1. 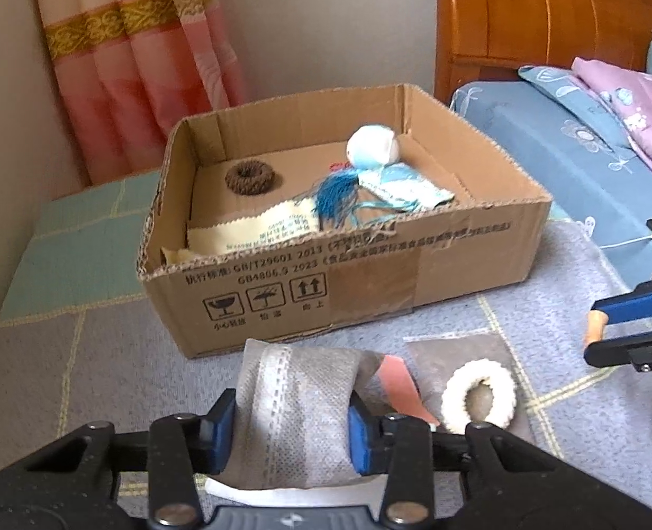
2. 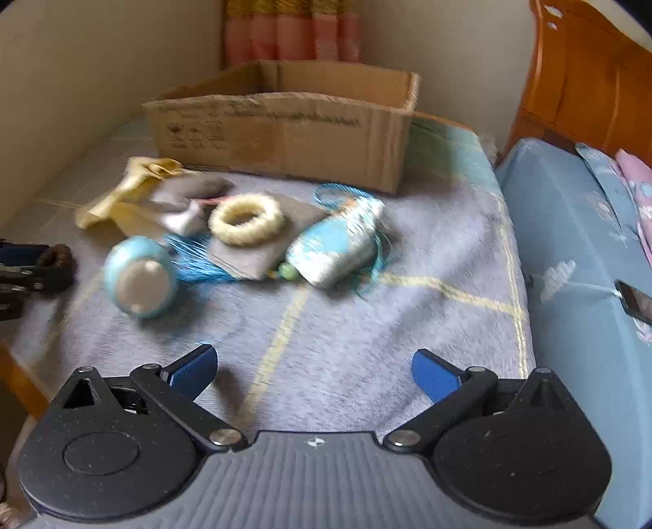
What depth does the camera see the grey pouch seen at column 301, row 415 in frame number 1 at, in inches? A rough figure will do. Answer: 5 inches
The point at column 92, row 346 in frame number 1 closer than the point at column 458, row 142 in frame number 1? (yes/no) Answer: yes
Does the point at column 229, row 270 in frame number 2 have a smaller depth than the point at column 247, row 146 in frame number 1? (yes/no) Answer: yes
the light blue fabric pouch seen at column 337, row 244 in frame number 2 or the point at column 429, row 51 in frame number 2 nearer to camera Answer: the light blue fabric pouch seen at column 337, row 244 in frame number 2
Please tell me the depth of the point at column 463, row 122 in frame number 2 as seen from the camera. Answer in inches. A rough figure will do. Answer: 38 inches
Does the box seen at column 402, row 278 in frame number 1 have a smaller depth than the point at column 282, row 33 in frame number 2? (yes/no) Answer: yes
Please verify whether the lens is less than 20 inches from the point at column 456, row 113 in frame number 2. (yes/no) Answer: no
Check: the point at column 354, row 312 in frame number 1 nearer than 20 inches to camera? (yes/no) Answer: yes
